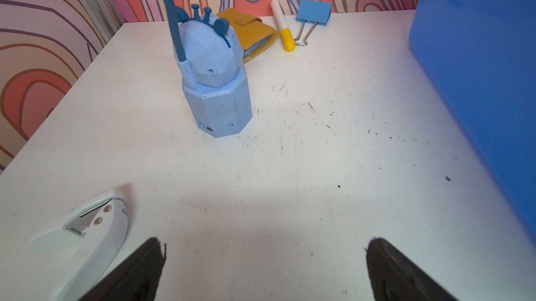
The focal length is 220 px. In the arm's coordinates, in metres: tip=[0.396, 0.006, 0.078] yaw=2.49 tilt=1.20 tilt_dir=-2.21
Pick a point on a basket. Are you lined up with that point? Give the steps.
Basket: at (505, 72)
Spot straight below the gripper: (269, 280)
Gap right in the image: about 0.177 m
Gap up in the image: about 0.106 m
Image right, in the arm's axes = (cos(yaw), sin(yaw)) = (cos(2.49), sin(2.49)) = (-0.795, 0.606)
Image up, in the arm's axes = (-sin(yaw), cos(yaw)) = (-0.606, -0.795)
Move = gap right * image right + gap up * image up = 0.177 * (-0.795, 0.606) + 0.106 * (-0.606, -0.795) = (-0.205, 0.023) m
Goal = tip + move = (0.396, 0.006) + (-0.205, 0.023) = (0.191, 0.029) m
Length of the move = sqrt((-0.205)^2 + 0.023^2) = 0.206 m
Lined up (within 0.02 m)? 0.206 >= 0.02, so no
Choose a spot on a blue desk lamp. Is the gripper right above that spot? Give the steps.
Blue desk lamp: at (215, 85)
Spot straight below the gripper: (269, 280)
Gap right in the image: about -0.039 m
Gap up in the image: about 0.117 m
Image right, in the arm's axes = (cos(yaw), sin(yaw)) = (cos(2.49), sin(2.49)) = (-0.795, 0.606)
Image up, in the arm's axes = (-sin(yaw), cos(yaw)) = (-0.606, -0.795)
Move = gap right * image right + gap up * image up = -0.039 * (-0.795, 0.606) + 0.117 * (-0.606, -0.795) = (-0.040, -0.117) m
Goal = tip + move = (0.396, 0.006) + (-0.040, -0.117) = (0.356, -0.111) m
Length of the move = sqrt((-0.040)^2 + (-0.117)^2) = 0.124 m
Lined up (within 0.02 m)? 0.124 >= 0.02, so no
